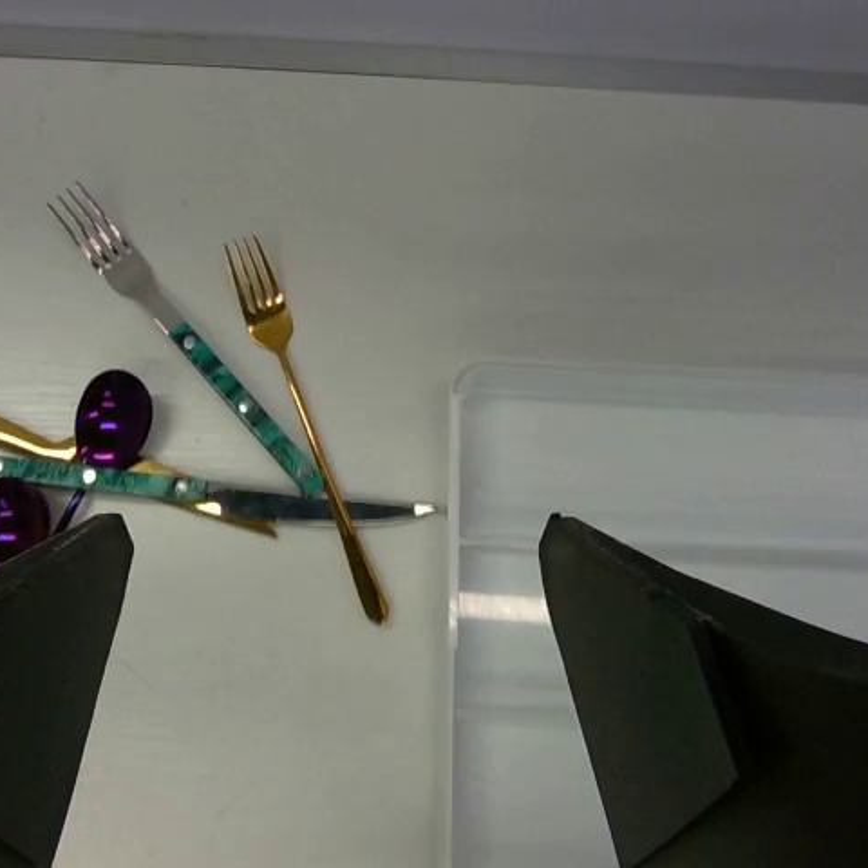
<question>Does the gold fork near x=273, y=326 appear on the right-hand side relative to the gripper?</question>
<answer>no</answer>
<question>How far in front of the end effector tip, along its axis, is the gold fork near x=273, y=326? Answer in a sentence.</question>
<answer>In the gripper's forward direction, the gap from the tips to the gold fork near x=273, y=326 measures 21.1 centimetres.</answer>
